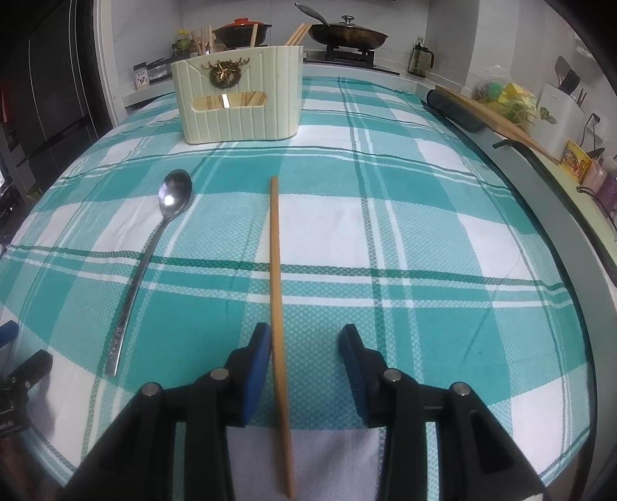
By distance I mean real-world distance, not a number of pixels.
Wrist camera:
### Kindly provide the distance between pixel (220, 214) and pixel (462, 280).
~19.8cm

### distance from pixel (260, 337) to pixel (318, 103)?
Approximately 45.0cm.

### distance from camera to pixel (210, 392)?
Around 6.7cm.

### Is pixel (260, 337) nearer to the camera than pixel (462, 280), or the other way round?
Pixel (260, 337), I think.

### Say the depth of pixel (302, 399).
Estimated at 10.5cm.

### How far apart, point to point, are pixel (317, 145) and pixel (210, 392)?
27.3cm

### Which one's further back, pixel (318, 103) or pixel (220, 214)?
Pixel (318, 103), I'd say.

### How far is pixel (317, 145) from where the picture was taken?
Close to 25.9cm.

